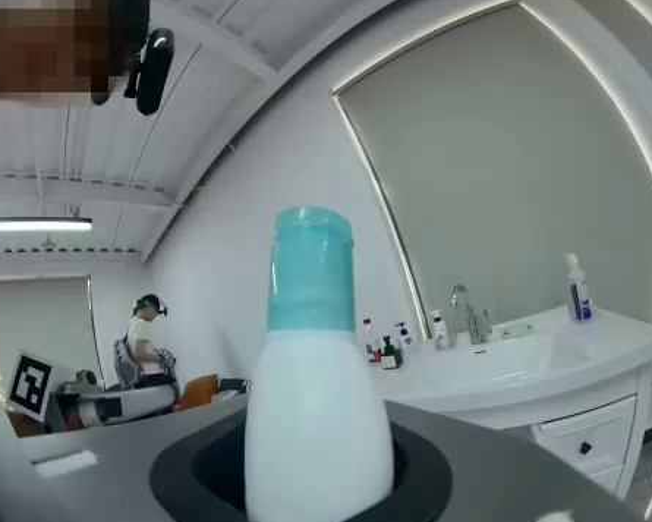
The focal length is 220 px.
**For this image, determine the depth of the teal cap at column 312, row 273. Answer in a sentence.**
The teal cap at column 312, row 273 sits about 0.2 feet away.

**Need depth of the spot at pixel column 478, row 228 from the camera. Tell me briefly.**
Somewhere near 3.2 feet.

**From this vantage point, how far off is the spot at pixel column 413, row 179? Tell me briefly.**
About 3.8 feet from the camera.

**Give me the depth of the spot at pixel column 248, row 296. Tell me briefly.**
Maybe 5.4 feet.

